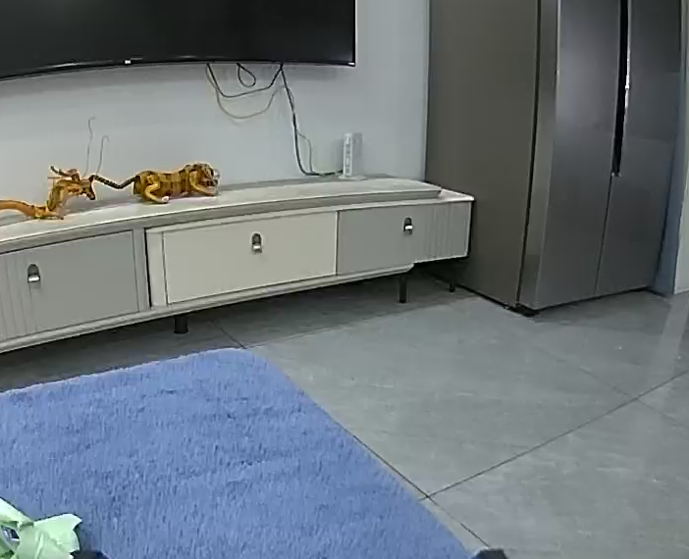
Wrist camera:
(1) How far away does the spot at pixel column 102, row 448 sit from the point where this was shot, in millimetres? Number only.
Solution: 396
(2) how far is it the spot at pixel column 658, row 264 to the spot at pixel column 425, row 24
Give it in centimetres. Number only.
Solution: 145
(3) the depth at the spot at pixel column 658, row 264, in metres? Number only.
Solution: 2.50
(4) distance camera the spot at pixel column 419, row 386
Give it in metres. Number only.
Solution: 1.53
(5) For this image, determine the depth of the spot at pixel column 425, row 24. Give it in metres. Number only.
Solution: 2.22
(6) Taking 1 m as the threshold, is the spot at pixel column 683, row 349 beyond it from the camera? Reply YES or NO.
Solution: YES.
